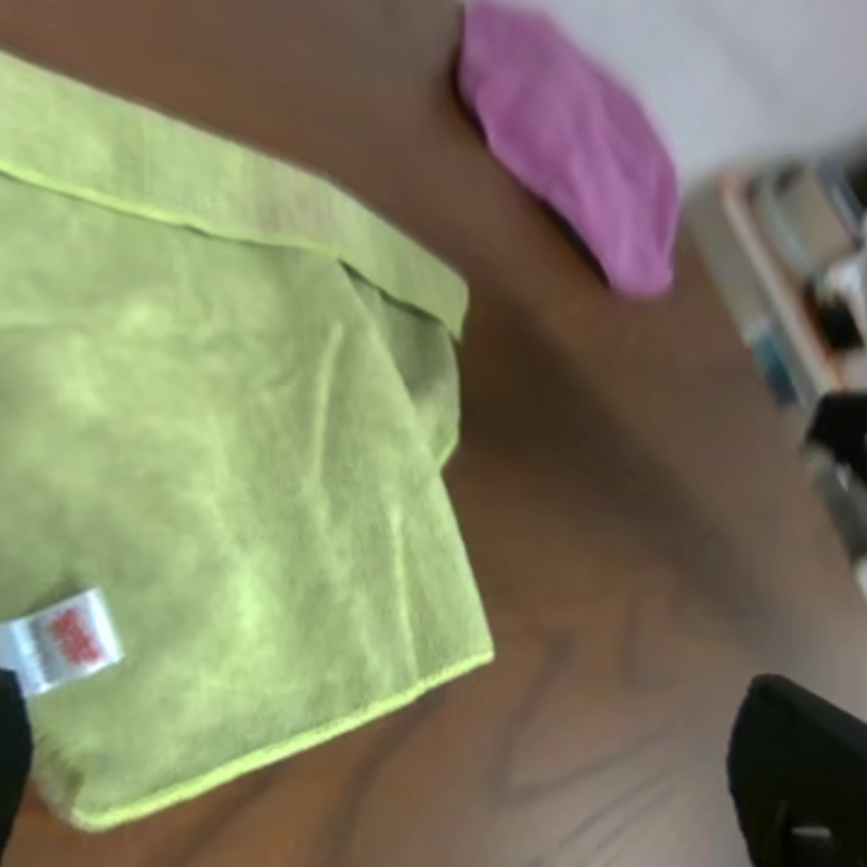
How far does the green cloth near [164, 323] sit from the gripper fingertips in cm? Just the number.
=> 21.3
With 7 cm more along my pointing direction, would I still be short of the small white tag near [54, 646]?
=> Yes
Is the target, the small white tag near [54, 646], left or right of where the fingers are?
=> left
